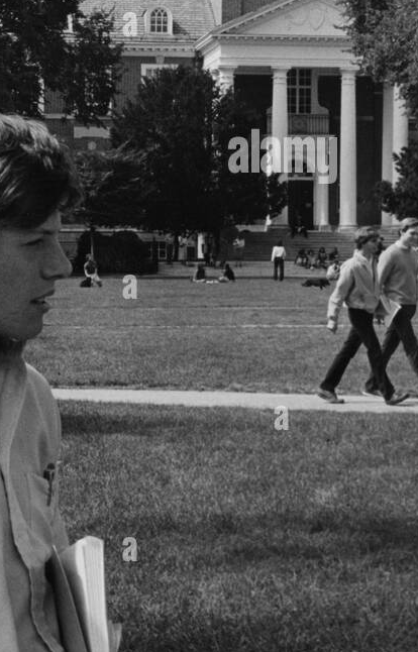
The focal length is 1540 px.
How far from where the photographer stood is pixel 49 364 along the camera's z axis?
58.3 ft

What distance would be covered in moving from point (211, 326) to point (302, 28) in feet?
157

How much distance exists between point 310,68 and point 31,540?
70.1 metres

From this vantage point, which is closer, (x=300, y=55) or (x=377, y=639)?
(x=377, y=639)

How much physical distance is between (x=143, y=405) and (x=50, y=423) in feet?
36.6

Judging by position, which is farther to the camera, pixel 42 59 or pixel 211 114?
pixel 211 114

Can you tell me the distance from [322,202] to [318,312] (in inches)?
1641

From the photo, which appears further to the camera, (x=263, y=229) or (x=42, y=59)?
(x=263, y=229)

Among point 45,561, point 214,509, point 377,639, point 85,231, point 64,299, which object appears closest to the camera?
point 45,561

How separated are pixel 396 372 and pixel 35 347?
4881 mm

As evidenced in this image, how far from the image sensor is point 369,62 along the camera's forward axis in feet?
131

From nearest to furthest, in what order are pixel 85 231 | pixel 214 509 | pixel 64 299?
pixel 214 509
pixel 64 299
pixel 85 231

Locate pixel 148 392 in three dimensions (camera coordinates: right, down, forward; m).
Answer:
(-0.59, 0.65, 15.26)

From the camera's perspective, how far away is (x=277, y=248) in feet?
143

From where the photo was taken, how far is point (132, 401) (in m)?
14.5

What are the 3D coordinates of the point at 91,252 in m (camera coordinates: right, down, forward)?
(-2.95, -1.84, 38.69)

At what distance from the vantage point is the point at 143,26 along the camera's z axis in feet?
248

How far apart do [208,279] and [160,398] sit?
28462mm

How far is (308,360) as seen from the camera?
61.2 ft

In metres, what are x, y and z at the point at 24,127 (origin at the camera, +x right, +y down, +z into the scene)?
(-0.33, -0.36, 2.77)

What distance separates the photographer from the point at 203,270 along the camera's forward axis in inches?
1625

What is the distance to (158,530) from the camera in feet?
27.6

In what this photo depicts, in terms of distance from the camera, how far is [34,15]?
139 ft
